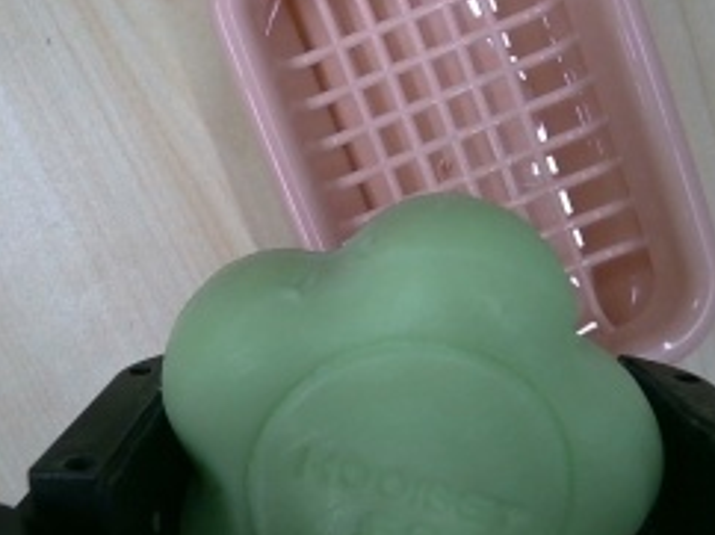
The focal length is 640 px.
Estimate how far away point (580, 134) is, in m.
0.149
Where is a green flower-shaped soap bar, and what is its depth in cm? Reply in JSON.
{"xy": [409, 468], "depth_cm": 7.0}
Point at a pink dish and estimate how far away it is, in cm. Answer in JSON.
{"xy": [483, 143], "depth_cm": 15.1}
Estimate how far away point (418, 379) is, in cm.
6.8
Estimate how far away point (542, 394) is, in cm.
7.0
